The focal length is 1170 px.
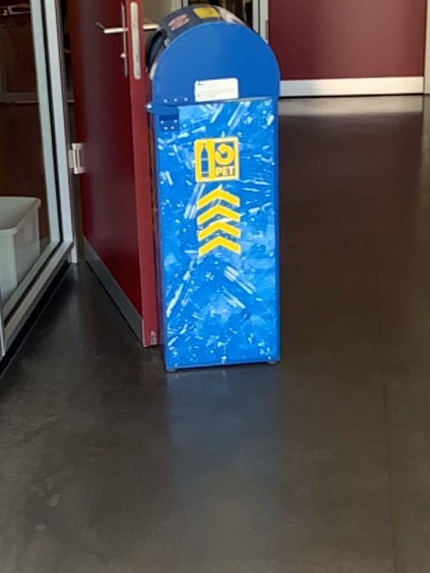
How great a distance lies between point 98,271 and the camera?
4342mm

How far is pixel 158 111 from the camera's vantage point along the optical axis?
11.3ft

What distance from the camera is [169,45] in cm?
338

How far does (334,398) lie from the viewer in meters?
3.48

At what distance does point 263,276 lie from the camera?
3.62 metres

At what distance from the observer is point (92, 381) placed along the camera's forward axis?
362 centimetres

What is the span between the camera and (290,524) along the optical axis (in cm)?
285

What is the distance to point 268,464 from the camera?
3.13 metres

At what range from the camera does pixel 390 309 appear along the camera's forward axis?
4.06 meters
